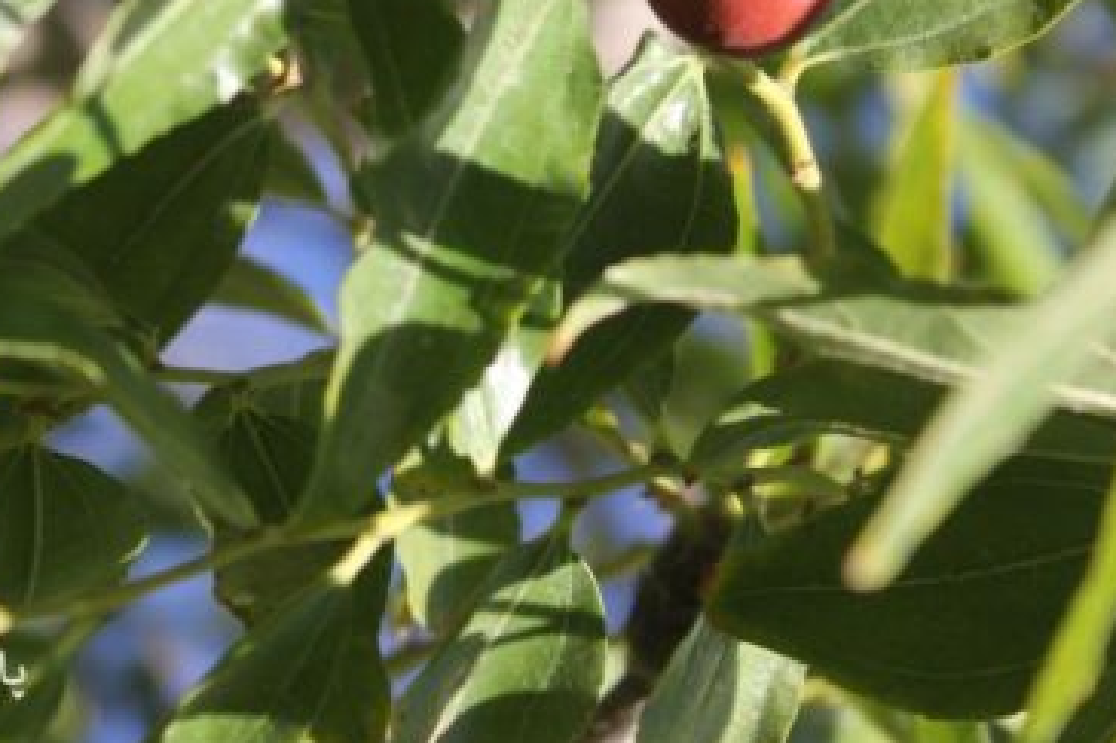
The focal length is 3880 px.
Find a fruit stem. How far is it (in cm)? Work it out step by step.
Position in the image: (796, 157)
Edges: (759, 68), (833, 255)
Size in the image = sqrt((833 - 759)**2 + (255 - 68)**2) = 201 px
True size ~ 1.8 cm
Depth = focal length * true size / size in the image = 3880 * 1.8 / 201 = 34.7 cm
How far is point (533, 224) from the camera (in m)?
0.314
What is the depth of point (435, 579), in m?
0.355
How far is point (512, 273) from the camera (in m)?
0.313
